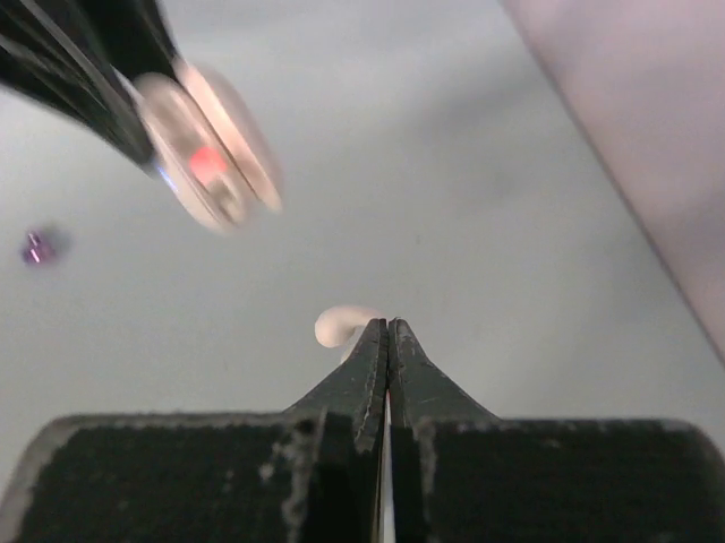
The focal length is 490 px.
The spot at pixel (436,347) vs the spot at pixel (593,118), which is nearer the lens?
The spot at pixel (436,347).

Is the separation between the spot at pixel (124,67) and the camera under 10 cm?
No.

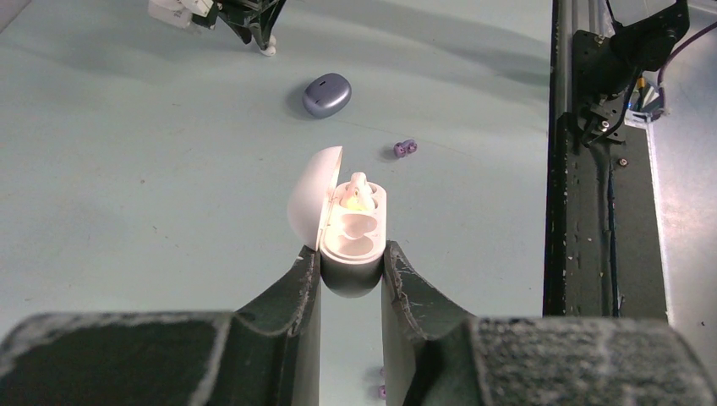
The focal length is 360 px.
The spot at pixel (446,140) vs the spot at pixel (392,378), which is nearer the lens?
The spot at pixel (392,378).

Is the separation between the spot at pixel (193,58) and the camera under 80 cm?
Yes.

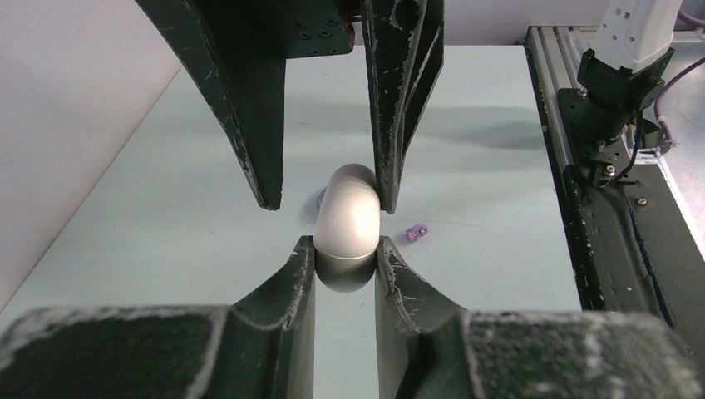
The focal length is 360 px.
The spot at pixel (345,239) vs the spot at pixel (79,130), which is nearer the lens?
The spot at pixel (345,239).

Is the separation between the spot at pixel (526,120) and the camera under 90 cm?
Yes.

